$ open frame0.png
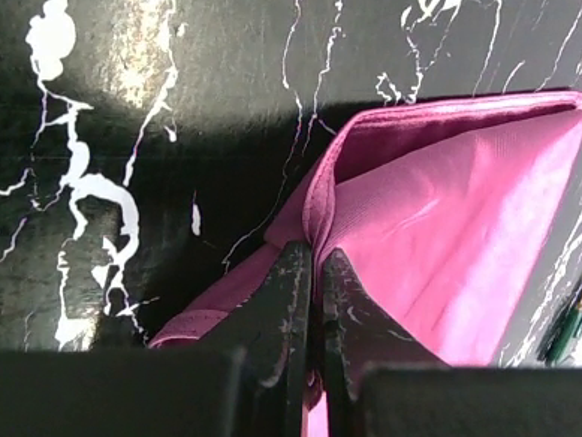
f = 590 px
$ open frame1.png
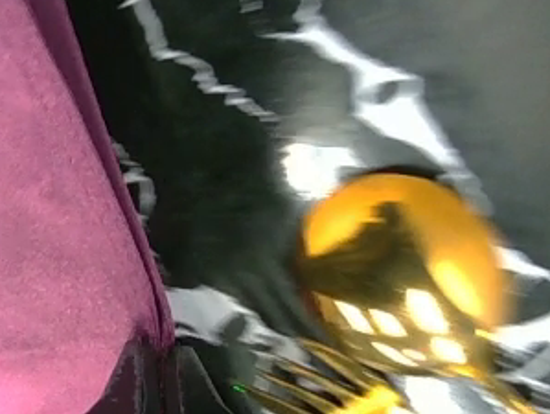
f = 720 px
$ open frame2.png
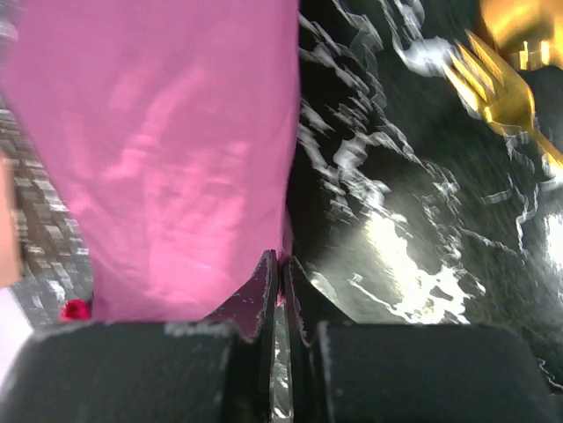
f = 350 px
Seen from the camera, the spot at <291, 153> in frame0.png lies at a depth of 6.5 inches.
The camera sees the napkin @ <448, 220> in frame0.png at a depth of 8.8 inches.
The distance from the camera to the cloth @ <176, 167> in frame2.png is 13.2 inches.
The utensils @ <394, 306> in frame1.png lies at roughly 6.3 inches from the camera.
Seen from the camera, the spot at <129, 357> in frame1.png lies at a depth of 5.1 inches.
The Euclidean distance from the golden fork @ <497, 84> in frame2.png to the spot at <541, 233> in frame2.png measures 3.7 inches.
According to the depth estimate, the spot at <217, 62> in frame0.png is 5.2 inches from the camera.
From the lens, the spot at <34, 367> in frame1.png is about 6.1 inches away.
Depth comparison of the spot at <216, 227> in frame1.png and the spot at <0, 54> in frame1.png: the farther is the spot at <216, 227> in frame1.png.
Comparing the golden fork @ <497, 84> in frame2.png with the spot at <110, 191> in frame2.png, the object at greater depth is the spot at <110, 191> in frame2.png.
